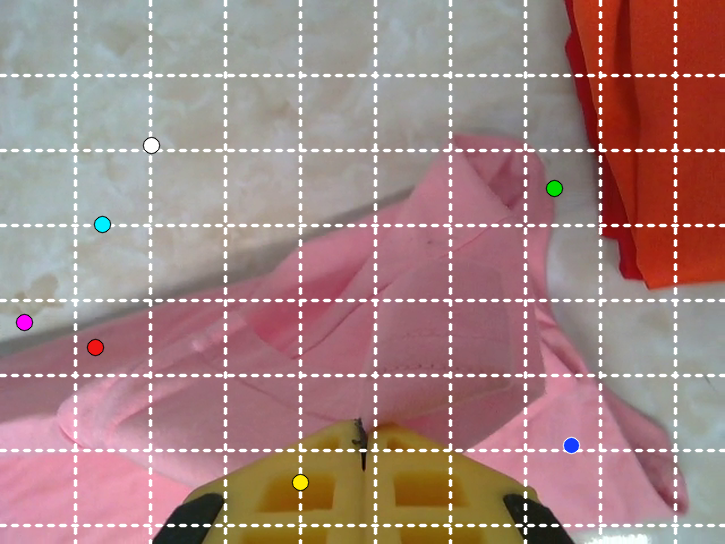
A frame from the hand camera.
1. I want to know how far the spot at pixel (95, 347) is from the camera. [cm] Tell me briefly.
The spot at pixel (95, 347) sits 29 cm from the camera.
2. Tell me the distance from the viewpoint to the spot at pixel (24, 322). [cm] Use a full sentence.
The spot at pixel (24, 322) appears at a camera distance of 32 cm.
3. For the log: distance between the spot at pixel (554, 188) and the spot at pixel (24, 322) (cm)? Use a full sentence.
A string stretched from the spot at pixel (554, 188) to the spot at pixel (24, 322) would measure 36 cm.
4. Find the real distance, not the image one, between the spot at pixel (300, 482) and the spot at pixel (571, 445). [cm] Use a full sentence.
The spot at pixel (300, 482) and the spot at pixel (571, 445) sit about 19 cm from each other.
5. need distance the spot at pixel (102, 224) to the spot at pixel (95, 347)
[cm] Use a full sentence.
The 3D distance between the spot at pixel (102, 224) and the spot at pixel (95, 347) comes to 8 cm.
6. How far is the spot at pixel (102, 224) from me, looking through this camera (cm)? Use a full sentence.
From the viewpoint of this photo, the spot at pixel (102, 224) is 31 cm away.
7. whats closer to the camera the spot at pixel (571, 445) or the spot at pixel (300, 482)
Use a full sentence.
Comparing the spot at pixel (571, 445) and the spot at pixel (300, 482), the smaller distance from the camera belongs to the spot at pixel (300, 482).
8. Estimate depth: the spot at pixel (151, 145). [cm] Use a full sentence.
The estimated depth of the spot at pixel (151, 145) from the camera is 31 cm.
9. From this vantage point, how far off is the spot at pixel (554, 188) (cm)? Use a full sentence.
The picture puts the spot at pixel (554, 188) at a depth of 24 cm.
